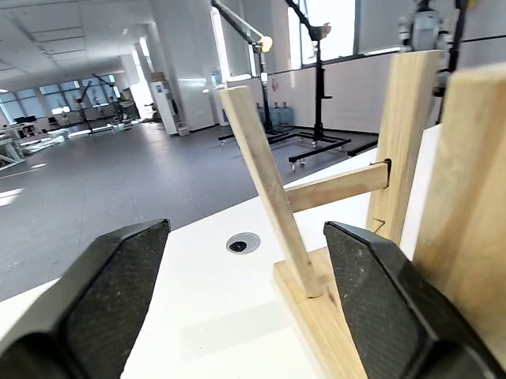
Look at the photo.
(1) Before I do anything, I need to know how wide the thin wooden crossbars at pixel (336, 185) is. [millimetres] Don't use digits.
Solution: Twenty-one millimetres.
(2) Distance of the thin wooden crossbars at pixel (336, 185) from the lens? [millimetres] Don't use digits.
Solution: Two hundred one millimetres.
